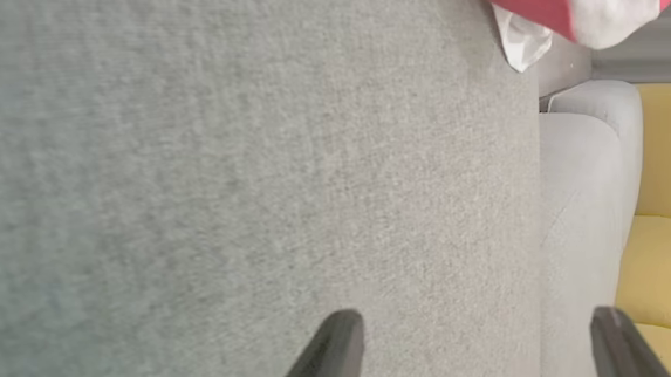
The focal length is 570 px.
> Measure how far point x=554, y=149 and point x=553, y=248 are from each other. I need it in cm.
46
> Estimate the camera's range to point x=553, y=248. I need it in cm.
66
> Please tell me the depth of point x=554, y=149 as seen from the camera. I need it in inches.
42
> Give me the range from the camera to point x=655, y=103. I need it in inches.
100
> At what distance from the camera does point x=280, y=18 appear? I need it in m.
0.13
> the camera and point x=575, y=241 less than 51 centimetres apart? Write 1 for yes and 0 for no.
0
